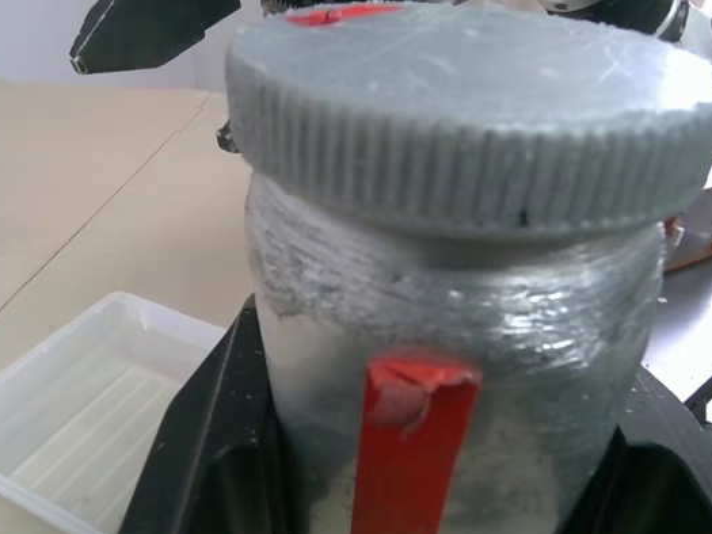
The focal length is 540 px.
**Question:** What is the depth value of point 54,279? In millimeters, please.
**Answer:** 364

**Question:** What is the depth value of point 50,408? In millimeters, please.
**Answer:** 271

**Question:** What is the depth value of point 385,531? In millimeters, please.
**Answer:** 61

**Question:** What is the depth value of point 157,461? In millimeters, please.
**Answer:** 58

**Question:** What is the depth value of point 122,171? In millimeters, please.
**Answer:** 503

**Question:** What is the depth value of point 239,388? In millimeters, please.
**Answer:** 65

